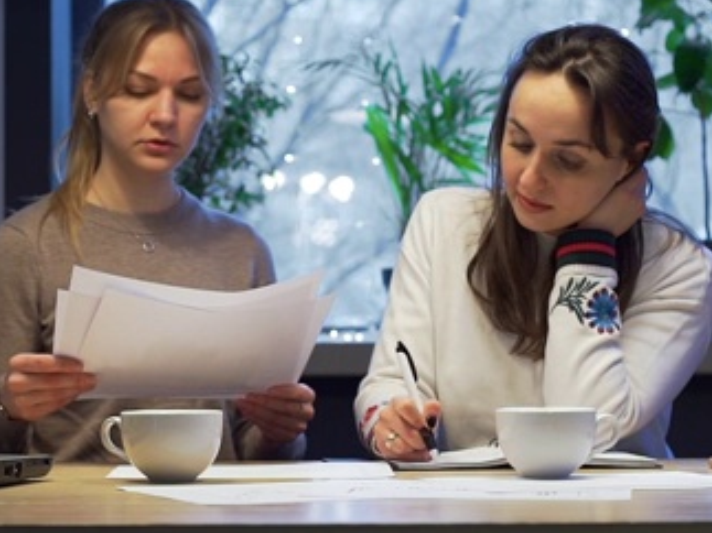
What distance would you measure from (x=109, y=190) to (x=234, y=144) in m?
0.95

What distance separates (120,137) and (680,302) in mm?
786

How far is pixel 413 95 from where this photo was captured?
3.57 metres

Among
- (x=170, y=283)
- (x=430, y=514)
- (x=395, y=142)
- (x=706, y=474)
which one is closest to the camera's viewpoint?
(x=430, y=514)

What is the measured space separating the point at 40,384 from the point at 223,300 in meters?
0.22

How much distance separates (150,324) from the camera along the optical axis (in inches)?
66.4

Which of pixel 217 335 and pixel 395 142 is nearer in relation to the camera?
pixel 217 335

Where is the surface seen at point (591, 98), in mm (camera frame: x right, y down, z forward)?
(298, -213, 2144)

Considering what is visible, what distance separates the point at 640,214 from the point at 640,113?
5.1 inches

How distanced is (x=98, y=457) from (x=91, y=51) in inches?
23.1

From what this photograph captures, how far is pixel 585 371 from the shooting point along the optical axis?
6.61 feet

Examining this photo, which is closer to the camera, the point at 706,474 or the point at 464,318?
the point at 706,474

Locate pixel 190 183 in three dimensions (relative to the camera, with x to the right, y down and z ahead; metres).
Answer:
(-0.33, -0.16, 3.31)

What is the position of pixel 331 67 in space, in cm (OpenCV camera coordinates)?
(-5, -42, 357)

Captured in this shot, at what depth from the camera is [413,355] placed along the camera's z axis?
7.32ft

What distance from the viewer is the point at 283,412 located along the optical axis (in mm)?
2021

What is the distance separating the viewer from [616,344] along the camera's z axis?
2.05m

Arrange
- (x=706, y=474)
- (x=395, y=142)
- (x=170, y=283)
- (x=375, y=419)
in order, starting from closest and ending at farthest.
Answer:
(x=706, y=474)
(x=375, y=419)
(x=170, y=283)
(x=395, y=142)

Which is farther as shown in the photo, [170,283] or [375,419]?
[170,283]

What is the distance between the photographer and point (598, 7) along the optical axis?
11.8 ft

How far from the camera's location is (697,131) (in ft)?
11.8

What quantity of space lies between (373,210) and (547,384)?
5.02ft

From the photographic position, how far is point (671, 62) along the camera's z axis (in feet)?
11.7
